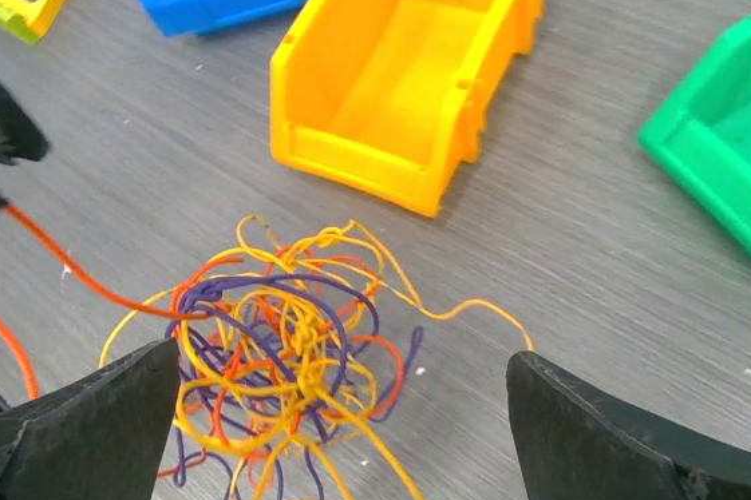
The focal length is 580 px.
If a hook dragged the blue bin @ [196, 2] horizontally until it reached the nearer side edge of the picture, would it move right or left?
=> left
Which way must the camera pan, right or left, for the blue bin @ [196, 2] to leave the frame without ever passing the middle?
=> right
